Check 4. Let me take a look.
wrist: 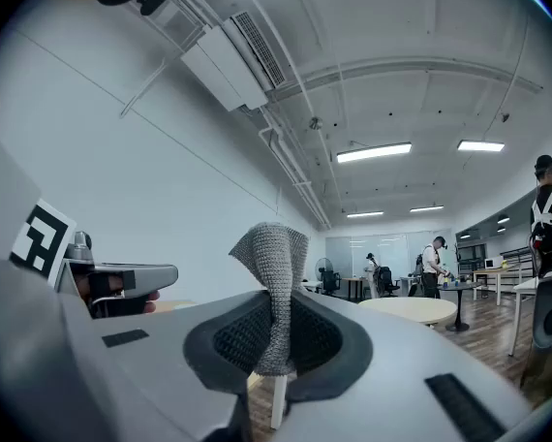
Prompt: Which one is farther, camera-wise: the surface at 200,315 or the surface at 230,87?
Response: surface at 230,87

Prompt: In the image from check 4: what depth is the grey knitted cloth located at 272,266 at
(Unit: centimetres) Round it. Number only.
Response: 10

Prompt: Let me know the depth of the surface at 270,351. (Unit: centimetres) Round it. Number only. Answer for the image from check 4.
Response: 9

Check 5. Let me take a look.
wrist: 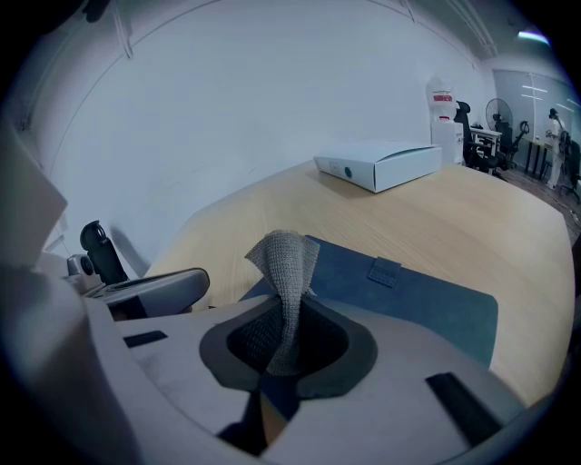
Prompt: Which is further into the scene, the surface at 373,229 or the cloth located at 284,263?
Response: surface at 373,229

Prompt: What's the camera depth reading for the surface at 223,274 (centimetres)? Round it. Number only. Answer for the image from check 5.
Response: 21

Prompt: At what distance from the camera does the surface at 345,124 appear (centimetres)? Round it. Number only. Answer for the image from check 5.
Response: 78

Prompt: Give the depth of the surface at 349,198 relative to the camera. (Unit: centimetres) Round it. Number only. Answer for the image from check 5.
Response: 27

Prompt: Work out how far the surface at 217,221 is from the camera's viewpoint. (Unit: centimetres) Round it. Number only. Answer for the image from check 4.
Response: 168

